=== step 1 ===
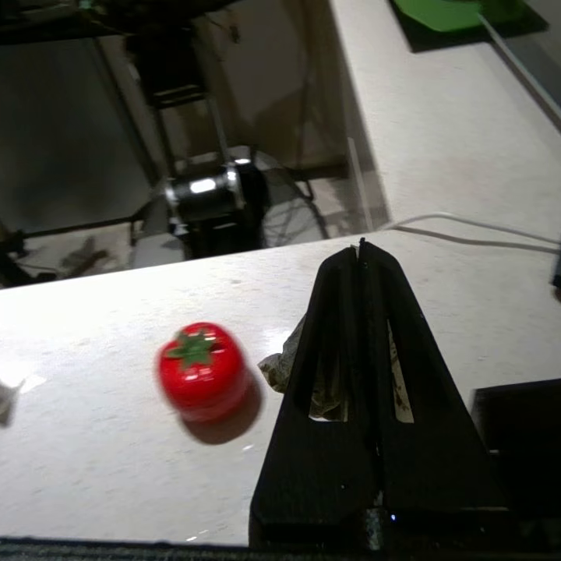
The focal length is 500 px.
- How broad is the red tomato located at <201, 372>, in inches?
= 3
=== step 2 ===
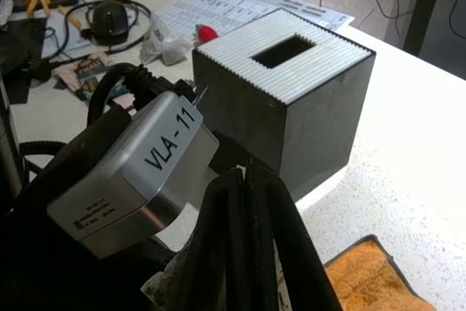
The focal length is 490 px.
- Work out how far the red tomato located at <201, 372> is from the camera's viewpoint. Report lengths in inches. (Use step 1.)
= 15
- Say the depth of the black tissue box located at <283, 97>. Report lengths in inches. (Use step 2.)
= 18
